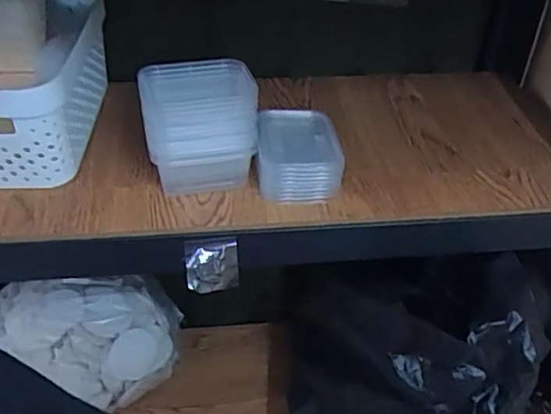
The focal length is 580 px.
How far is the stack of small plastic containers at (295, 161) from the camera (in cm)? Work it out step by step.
Opposite edges: (300, 109), (300, 202)
Physical size ≈ 9.7 cm
Size in the image = 202 - 109 = 93 px
Depth = focal length · physical size / size in the image = 580 · 9.7 / 93 = 60.5 cm
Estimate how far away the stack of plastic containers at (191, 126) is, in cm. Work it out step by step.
Opposite edges: (198, 61), (198, 192)
Physical size ≈ 13.3 cm
Size in the image = 192 - 61 = 131 px
Depth = focal length · physical size / size in the image = 580 · 13.3 / 131 = 58.9 cm
